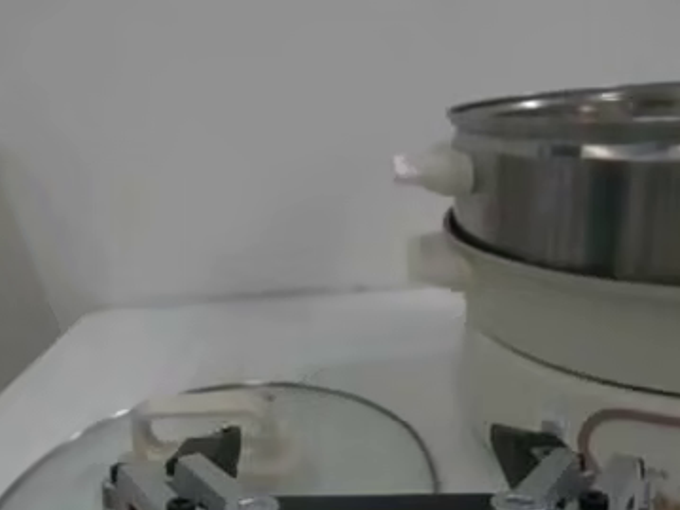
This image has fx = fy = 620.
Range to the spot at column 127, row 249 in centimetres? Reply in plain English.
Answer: 74.8 centimetres or so.
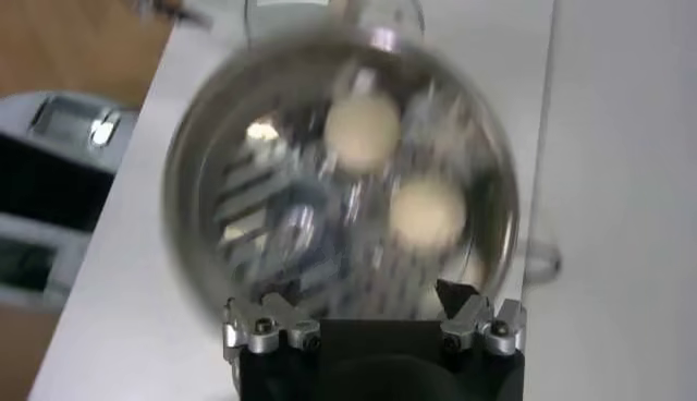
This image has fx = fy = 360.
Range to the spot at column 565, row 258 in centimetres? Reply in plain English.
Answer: 50.4 centimetres or so.
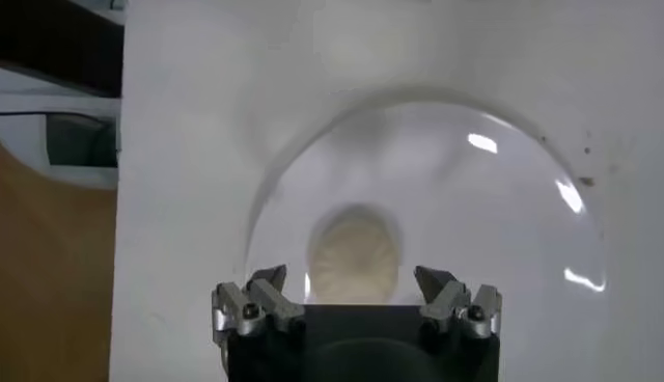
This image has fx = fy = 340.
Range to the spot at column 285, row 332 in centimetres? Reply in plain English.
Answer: 14.5 centimetres or so.
